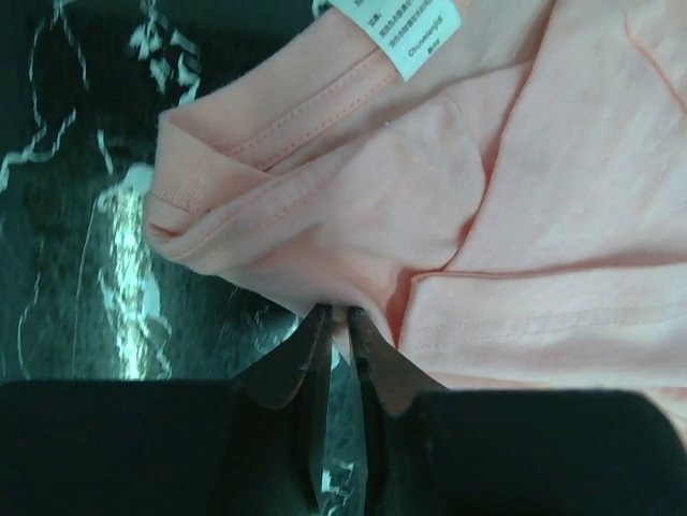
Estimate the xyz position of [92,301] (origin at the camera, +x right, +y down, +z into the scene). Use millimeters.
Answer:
(-83, 13, 136)

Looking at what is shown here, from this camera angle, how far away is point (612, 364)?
0.592 ft

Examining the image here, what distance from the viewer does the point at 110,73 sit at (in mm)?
117

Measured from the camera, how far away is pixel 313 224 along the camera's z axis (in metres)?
0.128

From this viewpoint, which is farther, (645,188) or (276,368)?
(645,188)

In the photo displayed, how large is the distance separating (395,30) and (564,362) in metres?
0.144

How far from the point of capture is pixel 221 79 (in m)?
0.124

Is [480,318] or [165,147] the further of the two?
[480,318]

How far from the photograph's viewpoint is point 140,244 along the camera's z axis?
0.133 meters

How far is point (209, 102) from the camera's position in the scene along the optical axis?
4.72 inches

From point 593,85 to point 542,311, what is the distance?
83 millimetres

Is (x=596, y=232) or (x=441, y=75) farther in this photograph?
(x=596, y=232)

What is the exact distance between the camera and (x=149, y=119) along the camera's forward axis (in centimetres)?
12.3

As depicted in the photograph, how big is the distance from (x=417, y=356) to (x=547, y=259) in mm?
61

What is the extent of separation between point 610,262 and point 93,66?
0.190 meters

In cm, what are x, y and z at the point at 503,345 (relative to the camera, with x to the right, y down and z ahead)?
(6.2, 3.3, 16.4)

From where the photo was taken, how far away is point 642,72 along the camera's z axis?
14.4 cm

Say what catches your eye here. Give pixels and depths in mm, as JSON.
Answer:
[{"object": "pink cloth", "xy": [515, 215], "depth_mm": 147}]
